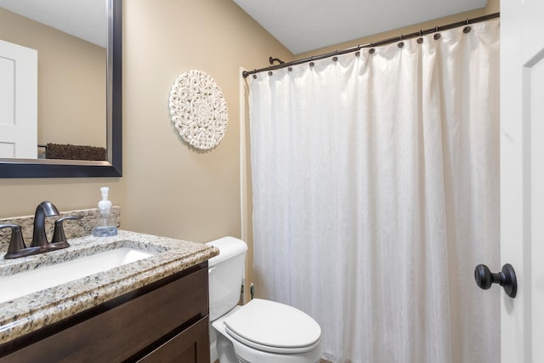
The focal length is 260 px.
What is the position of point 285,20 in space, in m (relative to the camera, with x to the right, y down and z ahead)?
(0.10, -1.24, 2.02)

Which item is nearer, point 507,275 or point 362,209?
point 507,275

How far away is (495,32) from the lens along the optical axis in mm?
1244

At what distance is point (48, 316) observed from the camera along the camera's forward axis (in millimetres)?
485

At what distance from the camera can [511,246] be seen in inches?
25.5

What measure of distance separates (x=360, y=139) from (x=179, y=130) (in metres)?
1.04

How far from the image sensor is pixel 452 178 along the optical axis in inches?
54.5

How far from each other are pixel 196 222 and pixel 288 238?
2.14 feet

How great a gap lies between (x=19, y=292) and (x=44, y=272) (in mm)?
76

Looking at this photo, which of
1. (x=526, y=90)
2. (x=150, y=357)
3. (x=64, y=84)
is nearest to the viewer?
(x=526, y=90)

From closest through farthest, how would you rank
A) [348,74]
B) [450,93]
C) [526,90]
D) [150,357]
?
[526,90] → [150,357] → [450,93] → [348,74]

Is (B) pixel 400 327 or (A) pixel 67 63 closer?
(A) pixel 67 63

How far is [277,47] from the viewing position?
2363 millimetres

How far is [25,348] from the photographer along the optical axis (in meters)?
0.47

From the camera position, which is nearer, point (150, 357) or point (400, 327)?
point (150, 357)

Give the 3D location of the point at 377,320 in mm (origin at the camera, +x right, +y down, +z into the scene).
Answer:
(633, 834, 1567)

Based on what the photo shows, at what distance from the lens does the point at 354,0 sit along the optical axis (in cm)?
180

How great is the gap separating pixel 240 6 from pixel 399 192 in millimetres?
1665

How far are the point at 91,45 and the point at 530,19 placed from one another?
142 cm

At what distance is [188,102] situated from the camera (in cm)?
146

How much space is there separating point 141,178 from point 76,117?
1.18ft

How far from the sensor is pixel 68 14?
1.04 metres

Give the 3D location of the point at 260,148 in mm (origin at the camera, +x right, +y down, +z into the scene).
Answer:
(-84, -244, 1926)
